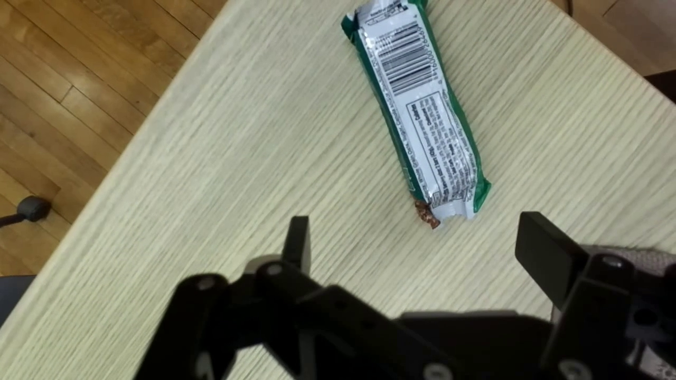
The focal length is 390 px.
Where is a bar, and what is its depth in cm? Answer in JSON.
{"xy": [420, 110], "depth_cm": 20.3}
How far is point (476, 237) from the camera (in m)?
0.24
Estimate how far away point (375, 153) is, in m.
0.23
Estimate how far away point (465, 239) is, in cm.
23.7
